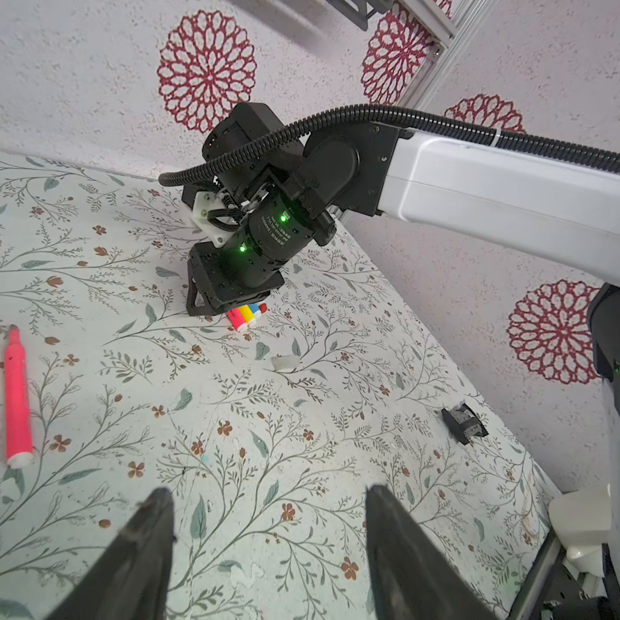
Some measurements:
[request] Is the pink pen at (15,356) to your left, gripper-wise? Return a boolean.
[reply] True
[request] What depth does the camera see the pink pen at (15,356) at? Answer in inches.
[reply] 11.5 inches
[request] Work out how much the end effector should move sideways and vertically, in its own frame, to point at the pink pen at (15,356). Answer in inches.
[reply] Left by 8.4 inches, down by 3.1 inches
